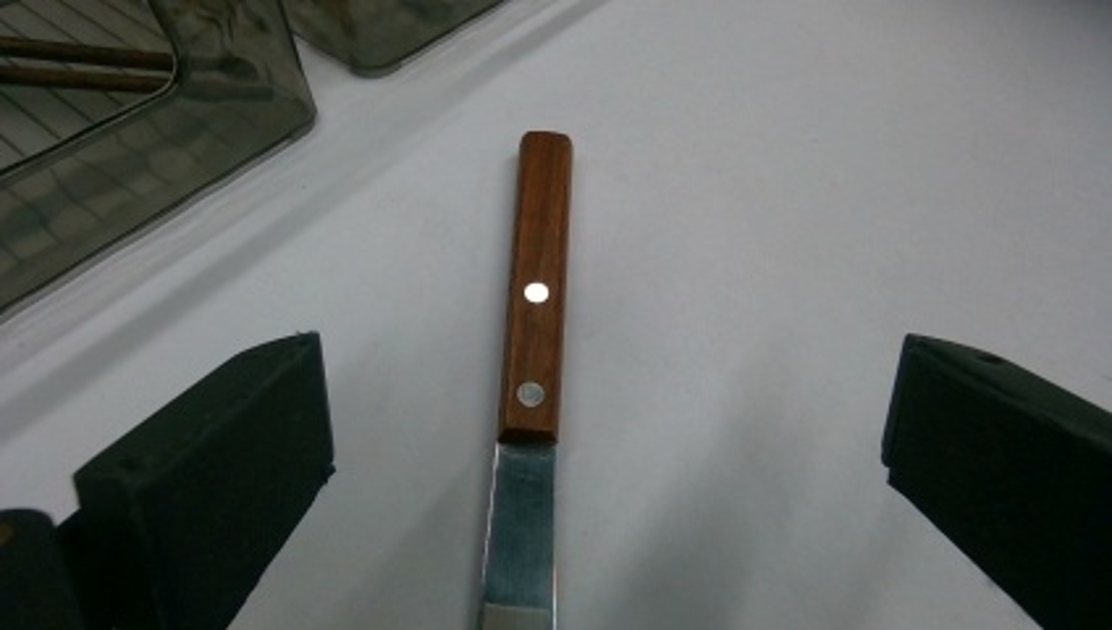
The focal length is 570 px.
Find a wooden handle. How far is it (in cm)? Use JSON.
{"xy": [531, 363], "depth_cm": 13.0}
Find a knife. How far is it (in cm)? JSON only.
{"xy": [520, 568], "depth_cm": 11.1}
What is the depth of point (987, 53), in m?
0.237
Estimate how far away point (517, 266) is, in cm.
14.6
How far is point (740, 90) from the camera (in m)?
0.213
